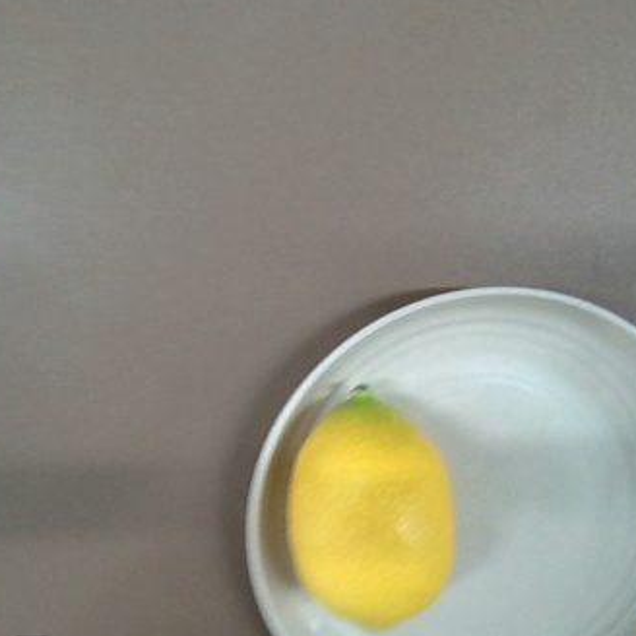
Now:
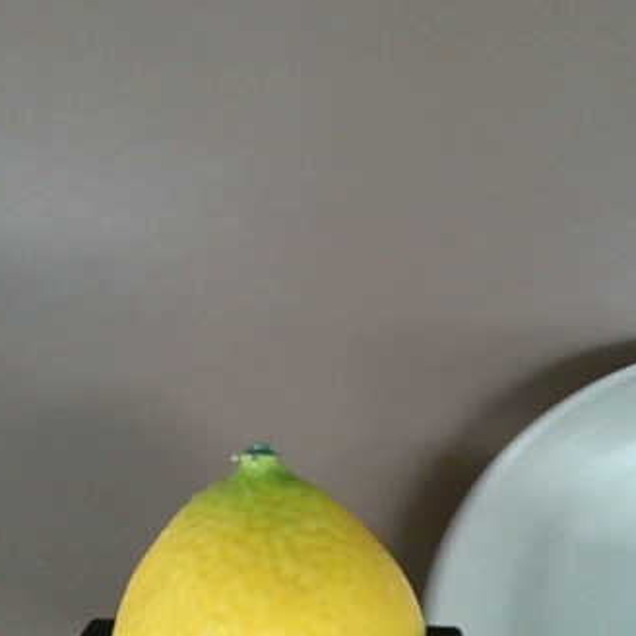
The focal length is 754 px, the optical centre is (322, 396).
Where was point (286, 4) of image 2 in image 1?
[55, 60]
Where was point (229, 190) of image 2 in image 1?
[36, 222]
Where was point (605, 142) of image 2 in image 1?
[336, 143]
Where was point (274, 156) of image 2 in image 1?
[68, 188]
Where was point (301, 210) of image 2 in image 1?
[99, 231]
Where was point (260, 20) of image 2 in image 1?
[36, 76]
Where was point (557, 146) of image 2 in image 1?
[298, 151]
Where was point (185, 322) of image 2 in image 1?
[19, 337]
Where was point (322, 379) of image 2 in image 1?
[141, 366]
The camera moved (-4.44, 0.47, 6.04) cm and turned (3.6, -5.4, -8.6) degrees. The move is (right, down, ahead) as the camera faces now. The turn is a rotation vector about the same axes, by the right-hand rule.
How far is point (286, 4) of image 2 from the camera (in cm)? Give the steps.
In image 1: (55, 60)
Lens distortion: small
With the camera's turn undone = (55, 60) rotated by (-3.6, 5.4, 8.6) degrees = (185, 94)
Shift in x = 185 − 286 = -101 px
Pixels from centre = 185 − 322 = -137 px
Depth = (focal length × move right − pixels from centre × move ahead) / shift = (754 × (-4.44) − (-137) × 6.04) / (-101) = (-3347.76 − (-827.48)) / (-101) = -2520.28 / (-101) = 25.0 cm
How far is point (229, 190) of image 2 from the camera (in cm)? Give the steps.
In image 1: (36, 222)
Lens distortion: small
With the camera's turn undone = (36, 222) rotated by (-3.6, 5.4, 8.6) degrees = (142, 242)
Shift in x = 142 − 229 = -87 px
Pixels from centre = 142 − 322 = -180 px
Depth = (focal length × move right − pixels from centre × move ahead) / shift = (754 × (-4.44) − (-180) × 6.04) / (-87) = (-3347.76 − (-1087.2)) / (-87) = -2260.56 / (-87) = 26.0 cm
